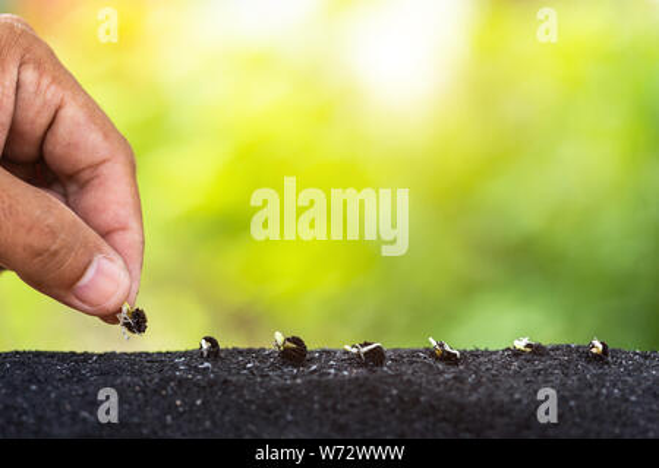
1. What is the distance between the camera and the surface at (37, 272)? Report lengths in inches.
12.9 inches.
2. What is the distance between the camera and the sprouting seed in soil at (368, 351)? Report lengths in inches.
13.2 inches.
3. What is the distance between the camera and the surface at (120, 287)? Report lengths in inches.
13.6 inches.
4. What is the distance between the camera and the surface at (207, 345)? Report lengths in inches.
13.7 inches.
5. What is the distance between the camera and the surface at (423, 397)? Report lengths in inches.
11.7 inches.
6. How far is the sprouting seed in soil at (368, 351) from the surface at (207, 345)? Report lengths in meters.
0.049 meters.
